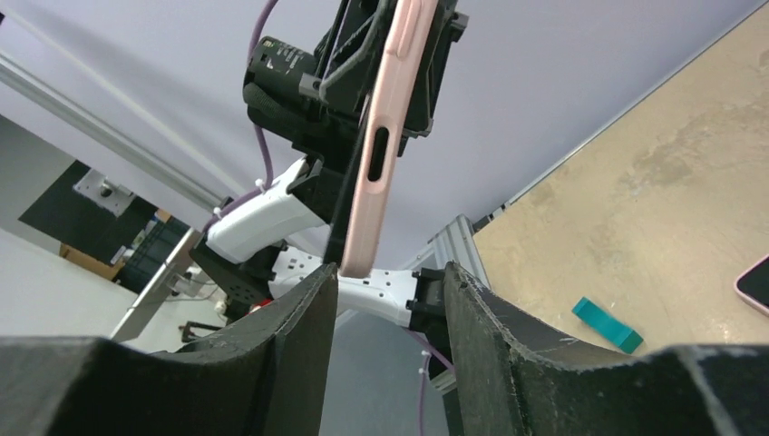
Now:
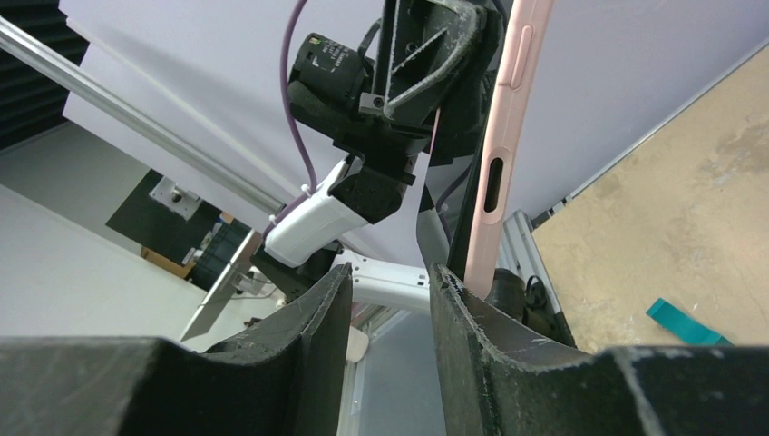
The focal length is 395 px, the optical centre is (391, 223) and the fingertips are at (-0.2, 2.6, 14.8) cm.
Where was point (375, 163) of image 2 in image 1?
[334, 163]
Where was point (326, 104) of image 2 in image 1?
[282, 106]
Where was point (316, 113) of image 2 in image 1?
[273, 115]
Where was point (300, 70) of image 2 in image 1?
[255, 72]
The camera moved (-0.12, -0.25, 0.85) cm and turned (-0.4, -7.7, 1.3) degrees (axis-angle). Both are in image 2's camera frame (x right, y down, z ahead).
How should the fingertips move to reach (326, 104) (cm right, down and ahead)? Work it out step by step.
In image 1: (282, 106)
Lens distortion: small
Corrected for the turn = (282, 106) rotated by (0.4, 7.7, -1.3) degrees = (335, 108)
Parallax in x = 335 - 326 = 9 px, too small to triangulate
Depth by eye: about 30.2 cm
Right of the camera = (x - centre x) * depth / focal length = (326 - 391) * 30.2 / 395 = -5.0 cm
Down from the camera = (y - centre y) * depth / focal length = (104 - 223) * 30.2 / 395 = -9.1 cm
From the fingertips = (right, down, depth) - fingertips = (-5.0, -9.1, 30.2) - (-0.2, 2.6, 14.8) = (-4.8, -11.7, 15.4) cm
Between the fingers? no
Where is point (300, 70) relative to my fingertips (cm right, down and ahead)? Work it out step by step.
In image 1: (255, 72)
Lens distortion: small
Corrected for the turn = (255, 72) rotated by (0.4, 7.7, -1.3) degrees = (309, 77)
Parallax in x = 309 - 300 = 9 px, too small to triangulate
Depth by eye: about 28.8 cm
Right of the camera = (x - centre x) * depth / focal length = (300 - 391) * 28.8 / 395 = -6.6 cm
Down from the camera = (y - centre y) * depth / focal length = (70 - 223) * 28.8 / 395 = -11.2 cm
From the fingertips = (right, down, depth) - fingertips = (-6.6, -11.2, 28.8) - (-0.2, 2.6, 14.8) = (-6.4, -13.8, 14.0) cm
Between the fingers? no
